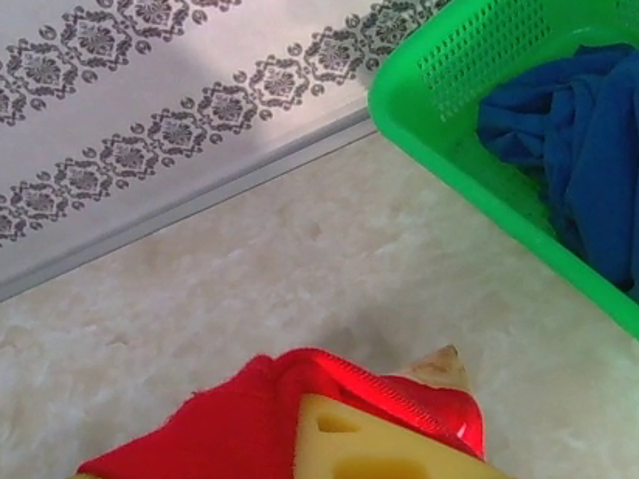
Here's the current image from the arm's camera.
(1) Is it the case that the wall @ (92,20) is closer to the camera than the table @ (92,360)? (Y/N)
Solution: Y
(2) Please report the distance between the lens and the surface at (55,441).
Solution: 22.6 inches
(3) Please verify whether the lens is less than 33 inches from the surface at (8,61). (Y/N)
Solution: Y
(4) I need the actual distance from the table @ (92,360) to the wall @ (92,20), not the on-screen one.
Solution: 12.9 inches
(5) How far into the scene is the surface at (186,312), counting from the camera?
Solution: 23.2 inches
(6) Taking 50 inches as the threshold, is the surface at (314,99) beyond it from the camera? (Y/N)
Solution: N
